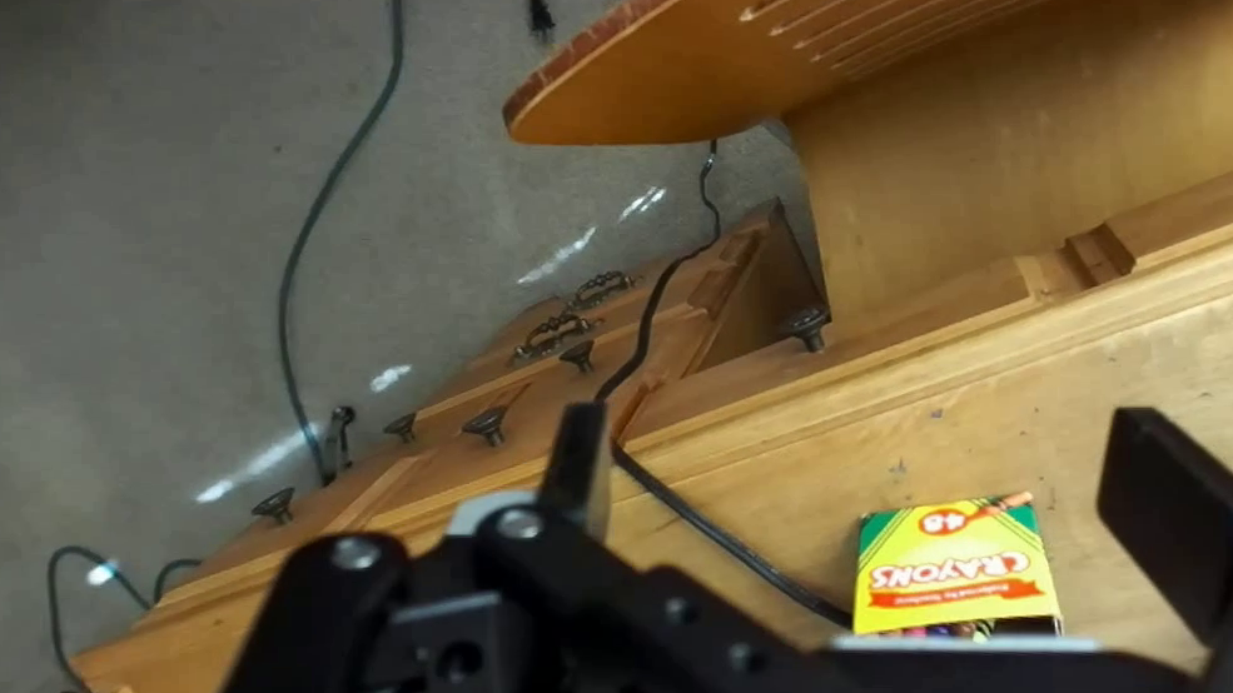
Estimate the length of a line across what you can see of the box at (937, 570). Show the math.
Physical size ≈ 7.3 cm
Opposite edges: (856, 576), (1047, 562)
Size in the image = √((1047 - 856)² + (576 - 562)²) = 192 px
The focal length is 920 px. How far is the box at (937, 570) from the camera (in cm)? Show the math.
Depth = focal length × physical size / size in the image = 920 × 7.3 / 192 = 35.0 cm
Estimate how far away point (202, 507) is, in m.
1.55
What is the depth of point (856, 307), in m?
0.76
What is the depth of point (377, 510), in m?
0.57
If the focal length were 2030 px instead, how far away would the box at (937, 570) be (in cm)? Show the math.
Depth = focal length × physical size / size in the image = 2030 × 7.3 / 192 = 77.2 cm
